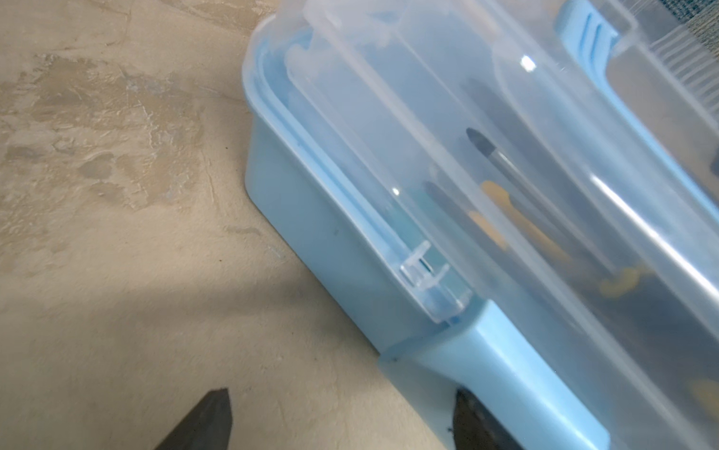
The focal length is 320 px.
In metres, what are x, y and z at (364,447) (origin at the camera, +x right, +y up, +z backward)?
(0.002, -0.093, -0.144)

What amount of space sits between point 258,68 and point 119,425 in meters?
0.128

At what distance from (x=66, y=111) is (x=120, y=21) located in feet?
0.221

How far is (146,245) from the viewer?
5.43 inches

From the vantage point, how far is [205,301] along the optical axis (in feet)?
0.457

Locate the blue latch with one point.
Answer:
(518, 370)

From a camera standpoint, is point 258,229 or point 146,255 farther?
point 258,229

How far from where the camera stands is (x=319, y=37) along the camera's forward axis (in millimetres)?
89

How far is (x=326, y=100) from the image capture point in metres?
0.097

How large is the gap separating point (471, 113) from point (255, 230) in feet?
0.385

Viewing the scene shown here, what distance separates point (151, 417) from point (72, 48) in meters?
0.175

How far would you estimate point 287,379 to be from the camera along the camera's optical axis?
0.464 ft

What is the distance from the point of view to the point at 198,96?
17.9 cm

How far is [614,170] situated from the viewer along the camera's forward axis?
0.219ft

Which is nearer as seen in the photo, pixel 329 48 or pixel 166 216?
pixel 329 48

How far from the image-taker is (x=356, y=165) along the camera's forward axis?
9.9cm

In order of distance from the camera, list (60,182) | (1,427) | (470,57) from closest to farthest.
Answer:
(470,57), (1,427), (60,182)

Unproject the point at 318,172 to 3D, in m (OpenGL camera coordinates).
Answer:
(-0.013, 0.015, -0.100)
